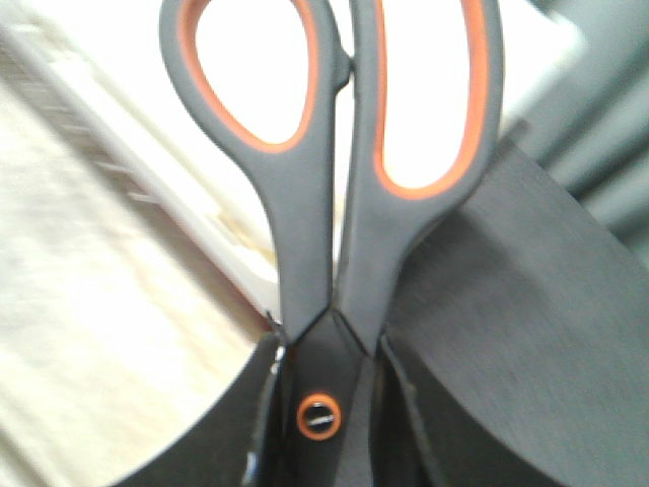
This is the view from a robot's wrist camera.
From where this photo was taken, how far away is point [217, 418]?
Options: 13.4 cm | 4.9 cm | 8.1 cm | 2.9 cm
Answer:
8.1 cm
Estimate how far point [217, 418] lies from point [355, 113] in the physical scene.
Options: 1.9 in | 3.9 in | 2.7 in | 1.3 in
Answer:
2.7 in
